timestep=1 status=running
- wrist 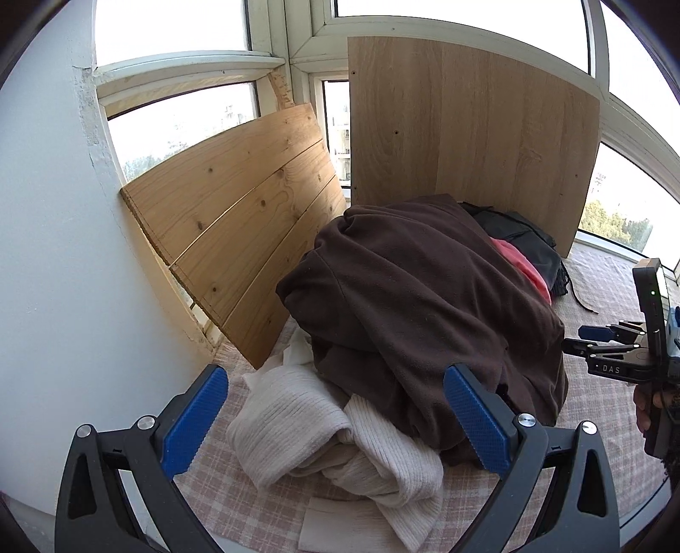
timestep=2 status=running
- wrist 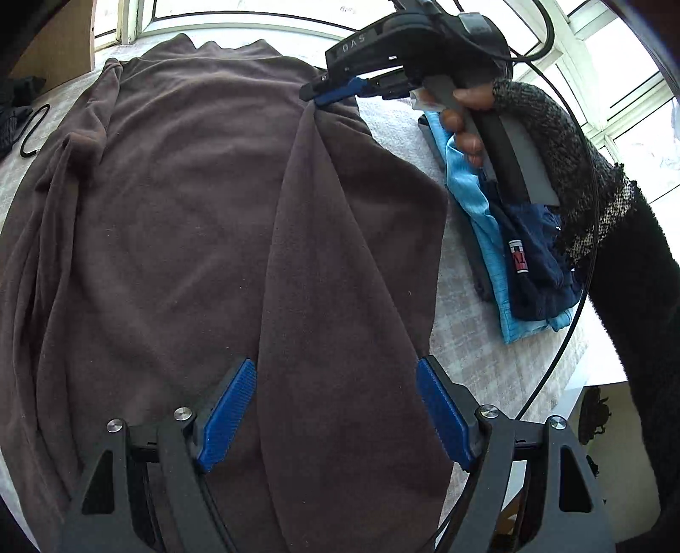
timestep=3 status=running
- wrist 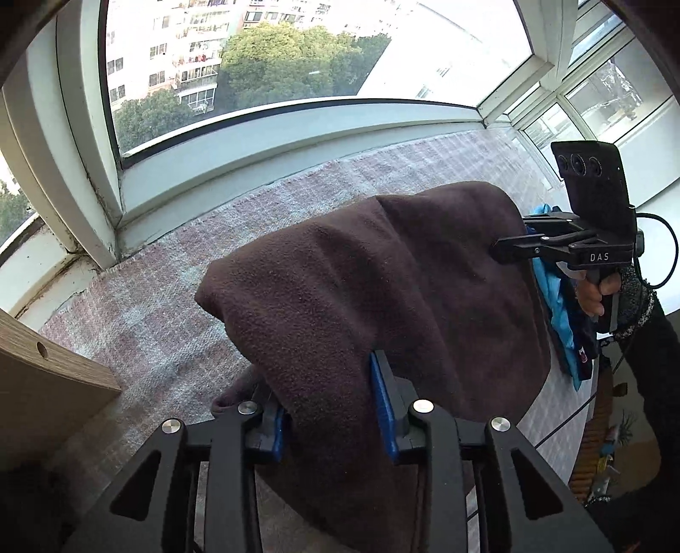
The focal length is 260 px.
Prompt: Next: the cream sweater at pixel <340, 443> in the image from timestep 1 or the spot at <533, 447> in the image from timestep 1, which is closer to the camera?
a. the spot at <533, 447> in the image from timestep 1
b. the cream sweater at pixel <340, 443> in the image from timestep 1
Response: a.

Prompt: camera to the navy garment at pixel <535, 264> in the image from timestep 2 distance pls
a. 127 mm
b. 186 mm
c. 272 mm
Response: b.

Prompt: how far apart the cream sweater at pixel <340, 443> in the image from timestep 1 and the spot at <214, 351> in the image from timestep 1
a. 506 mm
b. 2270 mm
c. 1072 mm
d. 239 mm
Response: d.

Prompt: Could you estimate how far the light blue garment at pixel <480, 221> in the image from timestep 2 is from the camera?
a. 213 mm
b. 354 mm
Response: a.

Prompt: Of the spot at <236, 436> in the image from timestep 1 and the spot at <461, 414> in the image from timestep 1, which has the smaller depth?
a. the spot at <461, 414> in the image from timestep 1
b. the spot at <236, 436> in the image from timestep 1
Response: a.

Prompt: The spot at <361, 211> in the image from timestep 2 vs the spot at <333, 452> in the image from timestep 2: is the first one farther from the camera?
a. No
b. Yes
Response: b.

